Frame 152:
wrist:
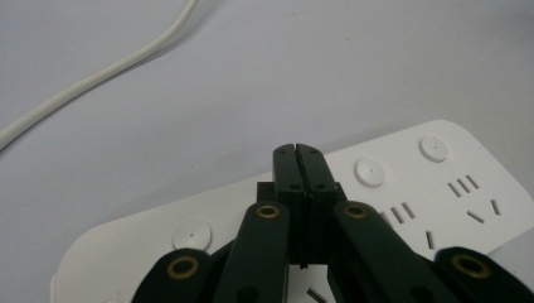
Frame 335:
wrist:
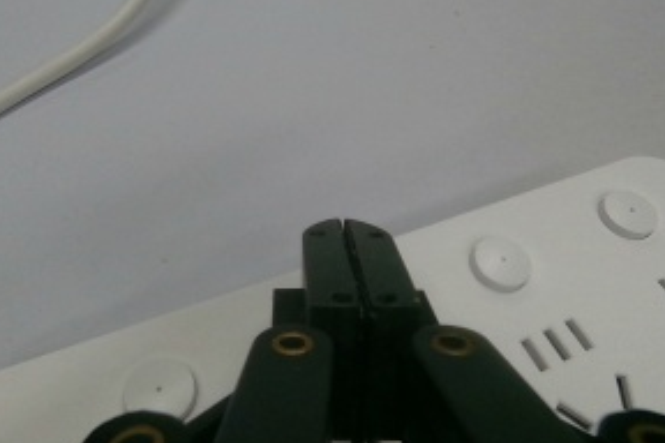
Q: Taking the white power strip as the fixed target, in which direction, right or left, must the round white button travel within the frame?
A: right
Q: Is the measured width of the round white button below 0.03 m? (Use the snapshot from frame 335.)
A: yes
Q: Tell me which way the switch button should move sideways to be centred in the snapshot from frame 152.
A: left
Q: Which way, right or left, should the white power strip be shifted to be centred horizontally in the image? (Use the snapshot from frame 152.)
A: left
